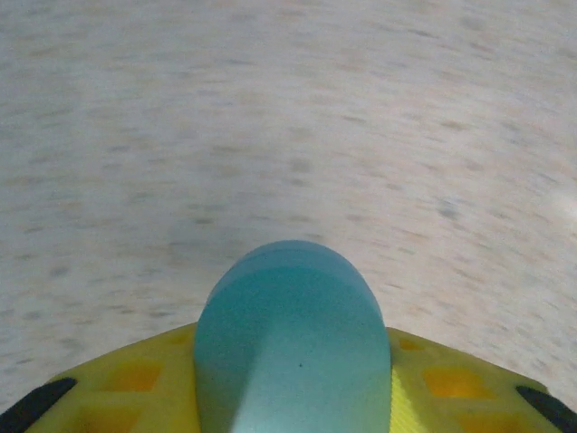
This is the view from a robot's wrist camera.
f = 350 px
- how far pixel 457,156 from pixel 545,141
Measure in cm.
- 4.0 centimetres
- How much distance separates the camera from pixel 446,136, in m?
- 0.138 metres
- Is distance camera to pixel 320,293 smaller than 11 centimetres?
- yes
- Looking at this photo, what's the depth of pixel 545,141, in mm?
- 144 millimetres
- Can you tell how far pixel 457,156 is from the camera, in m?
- 0.140 metres
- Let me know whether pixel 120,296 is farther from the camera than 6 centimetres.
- yes
